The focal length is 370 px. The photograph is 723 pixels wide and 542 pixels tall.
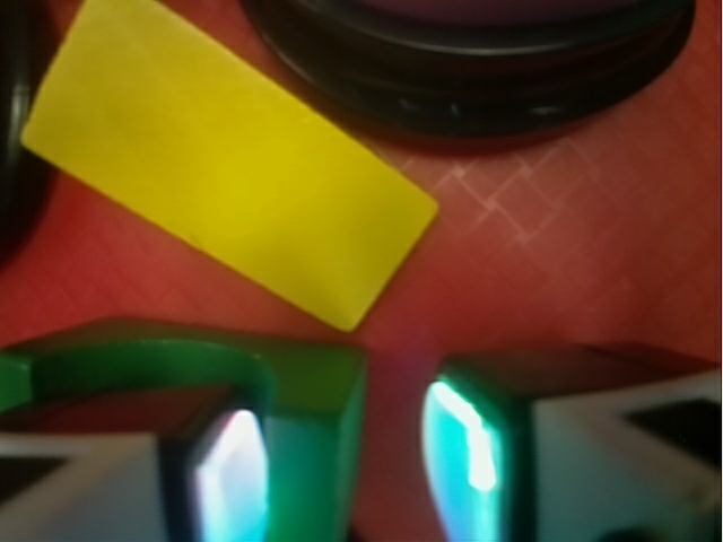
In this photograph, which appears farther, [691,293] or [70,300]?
[70,300]

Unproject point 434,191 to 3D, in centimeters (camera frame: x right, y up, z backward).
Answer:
(1.6, 1.5, -6.6)

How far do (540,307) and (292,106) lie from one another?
54mm

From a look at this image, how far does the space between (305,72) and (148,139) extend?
0.026 metres

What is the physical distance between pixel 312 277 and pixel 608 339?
0.174 feet

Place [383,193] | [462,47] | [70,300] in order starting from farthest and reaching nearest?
[70,300], [383,193], [462,47]

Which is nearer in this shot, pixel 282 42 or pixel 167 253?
pixel 282 42

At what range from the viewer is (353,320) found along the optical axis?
2.63 inches

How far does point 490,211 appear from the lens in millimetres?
65

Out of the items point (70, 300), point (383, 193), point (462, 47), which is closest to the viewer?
point (462, 47)

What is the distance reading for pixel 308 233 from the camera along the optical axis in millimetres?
62

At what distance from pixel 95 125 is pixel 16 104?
3.6 centimetres

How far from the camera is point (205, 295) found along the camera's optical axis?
3.04 inches

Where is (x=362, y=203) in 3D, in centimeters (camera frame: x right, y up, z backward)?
(0.3, 1.2, -6.2)

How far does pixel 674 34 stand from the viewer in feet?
0.154

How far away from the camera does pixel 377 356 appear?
71 millimetres

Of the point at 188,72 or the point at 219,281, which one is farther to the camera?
the point at 219,281

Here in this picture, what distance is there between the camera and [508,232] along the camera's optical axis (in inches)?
2.54

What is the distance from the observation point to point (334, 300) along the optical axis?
6.5 cm

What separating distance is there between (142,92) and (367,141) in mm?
37

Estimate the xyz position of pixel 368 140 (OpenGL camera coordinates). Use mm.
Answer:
(5, 24, -66)

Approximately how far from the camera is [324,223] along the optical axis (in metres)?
0.062

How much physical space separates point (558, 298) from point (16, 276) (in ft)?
0.404
